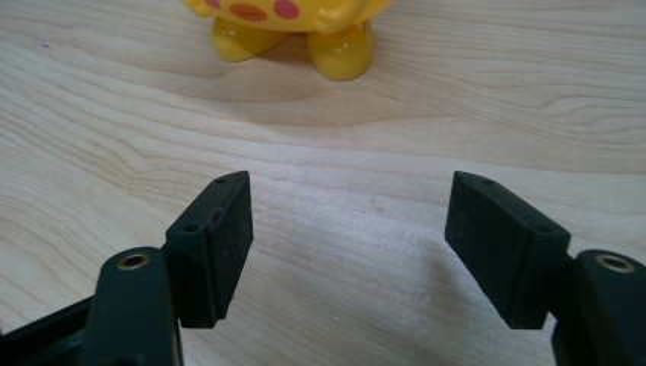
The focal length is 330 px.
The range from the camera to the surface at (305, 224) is 0.125 meters.
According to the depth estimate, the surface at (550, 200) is 0.119 meters from the camera.
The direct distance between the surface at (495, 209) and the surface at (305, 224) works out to 0.067 meters.
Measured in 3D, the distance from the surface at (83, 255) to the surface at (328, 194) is 0.099 meters.
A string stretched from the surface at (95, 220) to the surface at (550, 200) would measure 0.178 meters.
